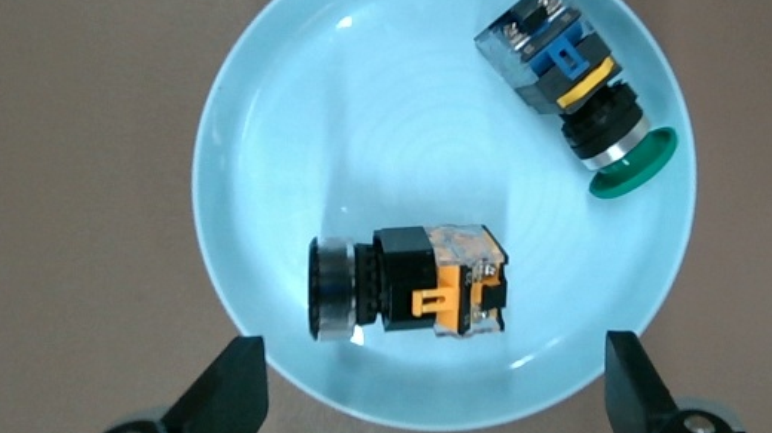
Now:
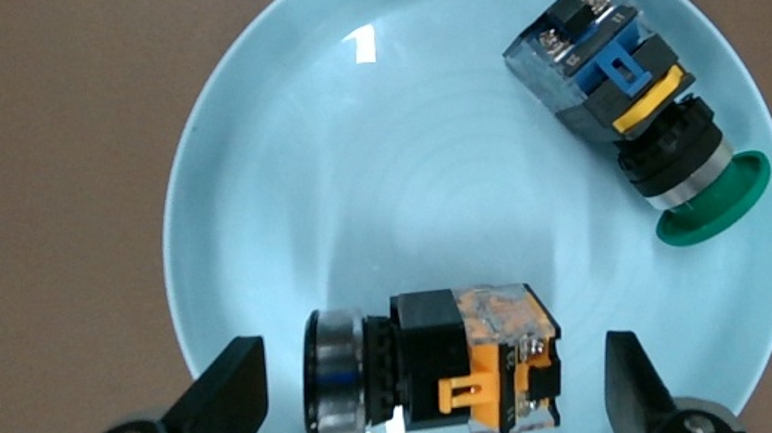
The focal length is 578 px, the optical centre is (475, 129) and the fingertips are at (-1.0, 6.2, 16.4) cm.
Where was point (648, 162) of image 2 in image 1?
[583, 131]
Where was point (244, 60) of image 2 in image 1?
[261, 32]
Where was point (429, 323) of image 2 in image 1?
[406, 250]
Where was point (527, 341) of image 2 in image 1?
[482, 265]
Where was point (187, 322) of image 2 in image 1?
[211, 245]
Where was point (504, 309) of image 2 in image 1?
[465, 242]
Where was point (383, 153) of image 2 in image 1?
[372, 114]
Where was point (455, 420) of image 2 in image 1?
[423, 322]
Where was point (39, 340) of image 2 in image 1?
[78, 257]
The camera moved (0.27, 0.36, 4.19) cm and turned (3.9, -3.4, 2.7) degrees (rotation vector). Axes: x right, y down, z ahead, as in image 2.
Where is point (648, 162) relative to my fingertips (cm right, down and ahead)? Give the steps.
Same point in image 1: (583, 131)
Lens distortion: small
With the camera's turn undone = (583, 131) rotated by (-3.9, 3.4, -2.7) degrees = (620, 165)
Parallax in x = 620 - 648 = -28 px
Pixels from centre = 620 - 475 = 145 px
Depth = (focal length · move right - pixels from centre · move ahead) / parallax = (578 · 0.27 - 145 · 4.19) / (-28) = (156.06 - 607.55) / (-28) = -451.49 / (-28) = 16.1 cm
Right of the camera = (x - centre x) · depth / focal length = (648 - 475) · 16.1 / 578 = 4.8 cm
Down from the camera = (y - centre y) · depth / focal length = (162 - 129) · 16.1 / 578 = 0.9 cm
From the fingertips = (right, down, depth) - fingertips = (4.8, 0.9, 16.1) - (-1.0, 6.2, 16.4) = (5.8, -5.3, -0.3) cm
Between the fingers? no
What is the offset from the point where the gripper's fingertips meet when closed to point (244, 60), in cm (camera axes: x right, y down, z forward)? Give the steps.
Same point in image 1: (261, 32)
Lens distortion: small
With the camera's turn undone = (261, 32) rotated by (-3.9, 3.4, -2.7) degrees = (298, 83)
Parallax in x = 298 - 244 = 54 px
Pixels from centre = 298 - 475 = -177 px
Depth = (focal length · move right - pixels from centre · move ahead) / parallax = (578 · 0.27 - (-177) · 4.19) / 54 = (156.06 - (-741.63)) / 54 = 897.69 / 54 = 16.6 cm
Right of the camera = (x - centre x) · depth / focal length = (244 - 475) · 16.6 / 578 = -6.6 cm
Down from the camera = (y - centre y) · depth / focal length = (60 - 129) · 16.6 / 578 = -2.0 cm
From the fingertips = (right, down, depth) - fingertips = (-6.6, -2.0, 16.6) - (-1.0, 6.2, 16.4) = (-5.6, -8.2, 0.2) cm
Between the fingers? no
